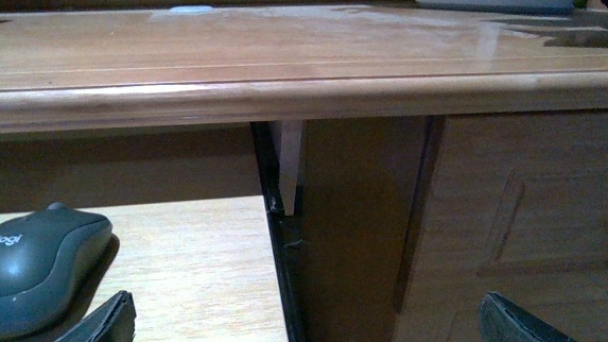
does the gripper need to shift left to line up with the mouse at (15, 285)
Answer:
yes
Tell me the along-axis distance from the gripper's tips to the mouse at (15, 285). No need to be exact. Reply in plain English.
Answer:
7 centimetres in the pointing direction.
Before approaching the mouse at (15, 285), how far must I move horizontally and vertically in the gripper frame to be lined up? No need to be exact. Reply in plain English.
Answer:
Move the gripper 12 centimetres to the left and 5 centimetres down.
